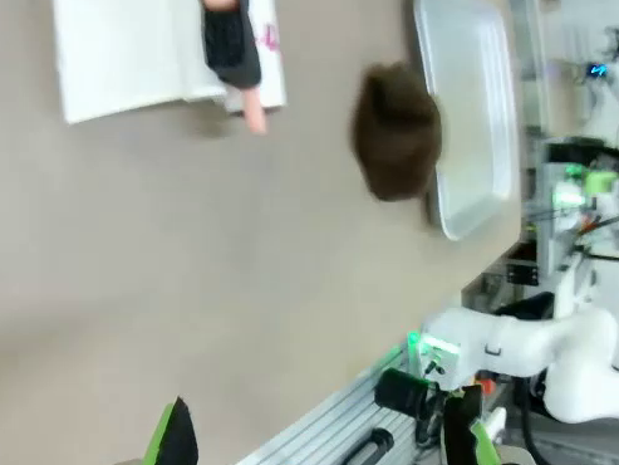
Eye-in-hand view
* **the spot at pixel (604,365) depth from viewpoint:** 25 in
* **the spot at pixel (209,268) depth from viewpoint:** 14 in
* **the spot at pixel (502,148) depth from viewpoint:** 31 in
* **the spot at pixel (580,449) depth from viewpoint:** 113 in
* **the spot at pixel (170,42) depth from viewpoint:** 10 in
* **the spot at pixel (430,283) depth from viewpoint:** 25 in
